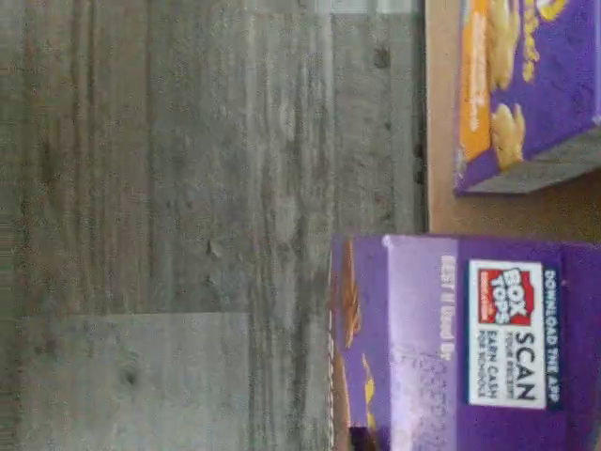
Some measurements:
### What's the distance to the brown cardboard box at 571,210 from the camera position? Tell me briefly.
The camera is 40.1 cm from the brown cardboard box at 571,210.

